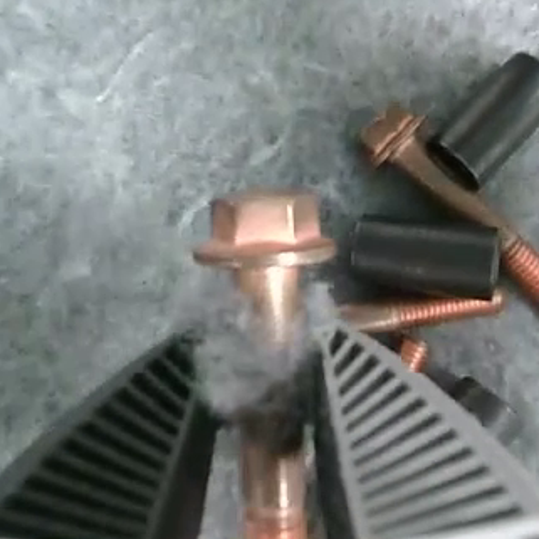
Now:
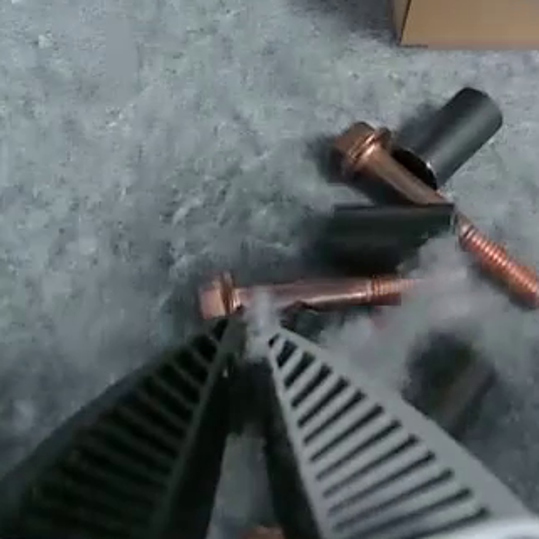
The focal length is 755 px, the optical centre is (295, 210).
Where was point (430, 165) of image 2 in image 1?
[473, 168]
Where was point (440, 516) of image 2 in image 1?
on the gripper
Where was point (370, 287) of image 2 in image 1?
[396, 316]
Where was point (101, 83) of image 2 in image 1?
[82, 34]
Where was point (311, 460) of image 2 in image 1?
on the gripper
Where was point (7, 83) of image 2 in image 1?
out of view
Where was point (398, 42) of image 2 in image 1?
out of view
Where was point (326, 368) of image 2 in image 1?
on the gripper
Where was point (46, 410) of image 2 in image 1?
hidden
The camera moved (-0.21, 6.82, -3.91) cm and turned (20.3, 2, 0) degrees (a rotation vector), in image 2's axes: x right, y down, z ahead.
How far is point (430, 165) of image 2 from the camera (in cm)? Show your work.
In image 1: (473, 168)
Lens distortion: small
Corrected for the turn = (473, 168) rotated by (-20.3, -2, 0) degrees = (452, 442)
Disparity in y = 442 - 165 = 277 px
Pixels from centre = 442 - 210 = 232 px
Depth = (focal length × move down - pixels from centre × move ahead) / disparity = (755 × 6.82 - 232 × (-3.91)) / 277 = (5149.1 - (-907.12)) / 277 = 6056.22 / 277 = 21.9 cm
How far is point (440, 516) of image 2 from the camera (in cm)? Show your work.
In image 1: it moves with the camera, so can't triangulate
Depth by eye ≈ 8.3 cm
